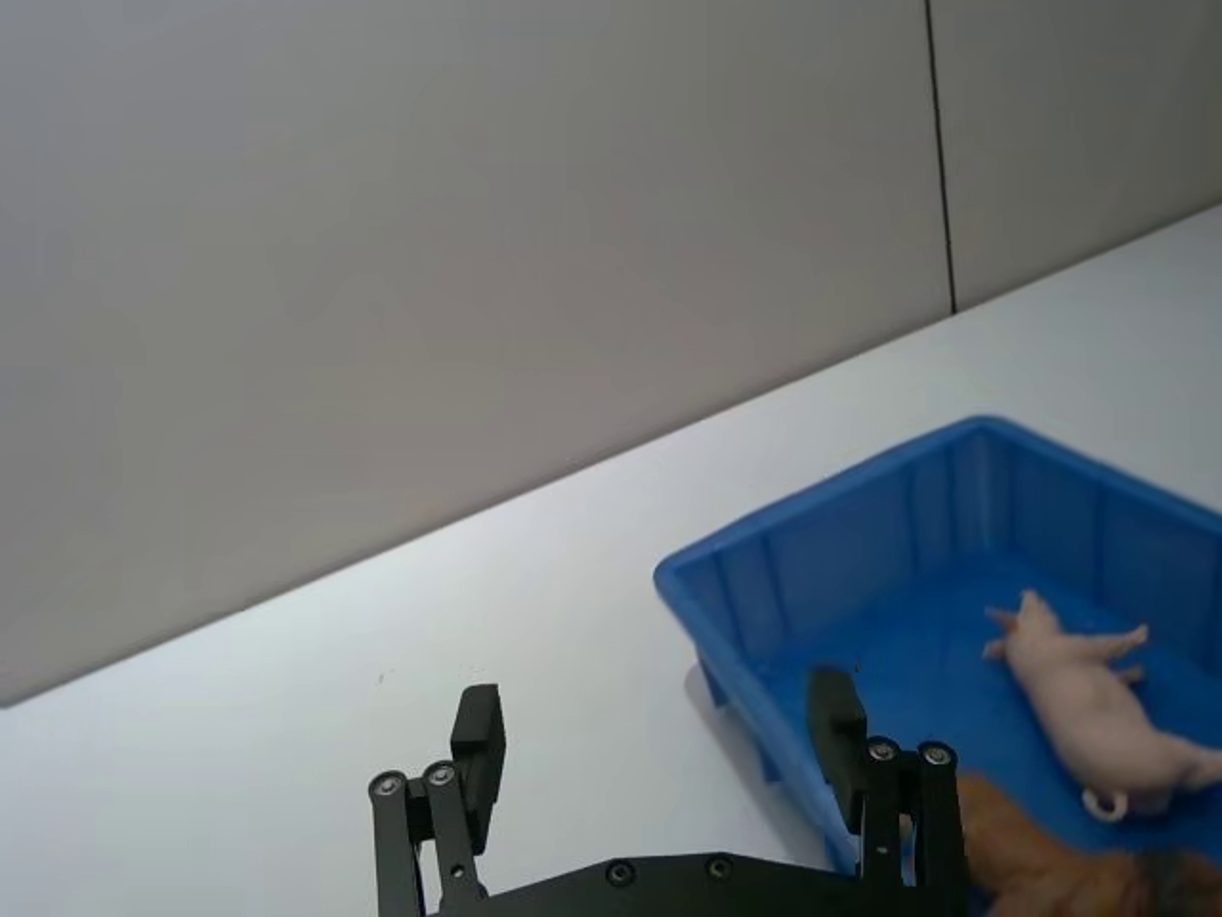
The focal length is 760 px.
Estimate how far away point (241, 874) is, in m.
0.30
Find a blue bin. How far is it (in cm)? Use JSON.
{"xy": [867, 574], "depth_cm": 32.8}
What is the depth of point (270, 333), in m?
0.45
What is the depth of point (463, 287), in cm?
47.5
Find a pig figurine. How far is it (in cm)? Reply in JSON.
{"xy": [1131, 765], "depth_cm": 23.0}
